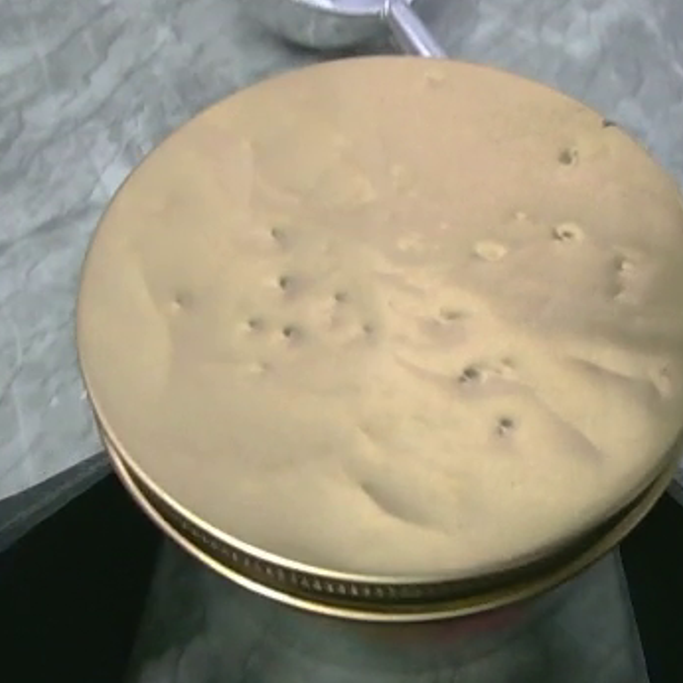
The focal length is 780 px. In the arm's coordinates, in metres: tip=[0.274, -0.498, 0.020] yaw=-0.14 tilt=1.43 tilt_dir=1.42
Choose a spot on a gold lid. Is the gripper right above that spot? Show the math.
Gold lid: pixel (395, 303)
Going straight down, the gripper lands at: (391, 460)
Offset right in the image ≈ -0.001 m
Offset up in the image ≈ -0.005 m (measured in the arm's xy plane; from this camera angle, the point appears above the landing spot)
Image right, in the arm's axes = (cos(yaw), sin(yaw)) = (cos(-0.14), sin(-0.14)) = (0.990, -0.140)
Image up, in the arm's axes = (-sin(yaw), cos(yaw)) = (0.140, 0.990)
Move = offset right × image right + offset up × image up = -0.001 × (0.990, -0.140) + (-0.005) × (0.140, 0.990) = (-0.002, -0.005) m
Goal = tip + move = (0.274, -0.498) + (-0.002, -0.005) = (0.272, -0.503) m
Length of the move = √((-0.002)² + (-0.005)²) = 0.005 m
Lined up (within 0.02 m)? 0.005 < 0.02, so yes
